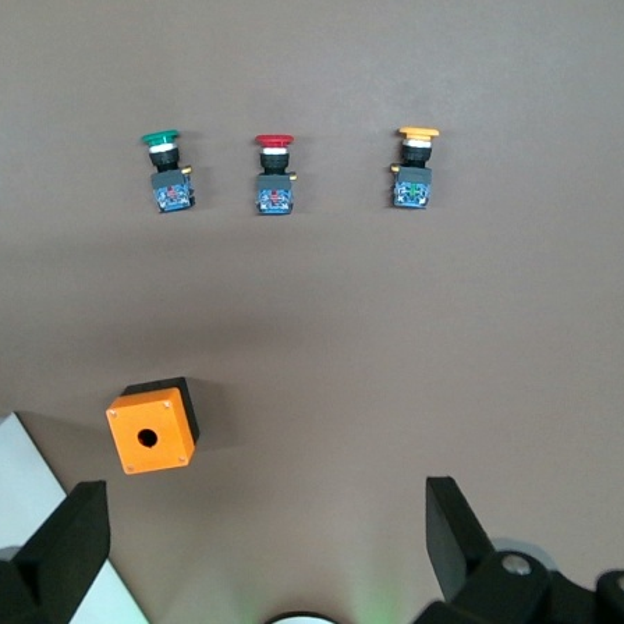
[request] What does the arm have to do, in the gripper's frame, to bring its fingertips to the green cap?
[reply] Left: 12.3 cm / up: 16.8 cm / forward: 38.4 cm
